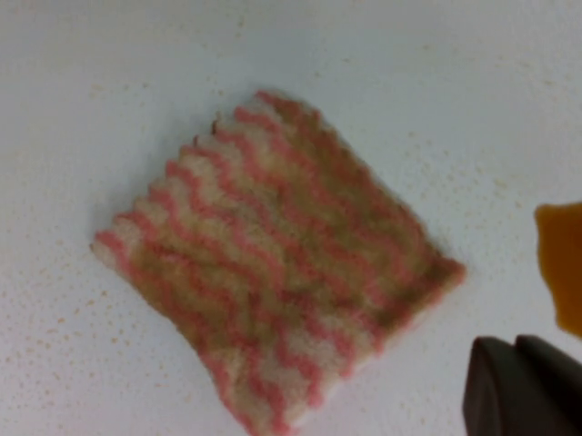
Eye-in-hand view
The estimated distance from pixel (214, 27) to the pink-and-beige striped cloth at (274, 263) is 12.6 cm.
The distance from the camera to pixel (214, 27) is 28.3 cm.
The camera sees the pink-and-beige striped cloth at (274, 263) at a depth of 26.2 cm.
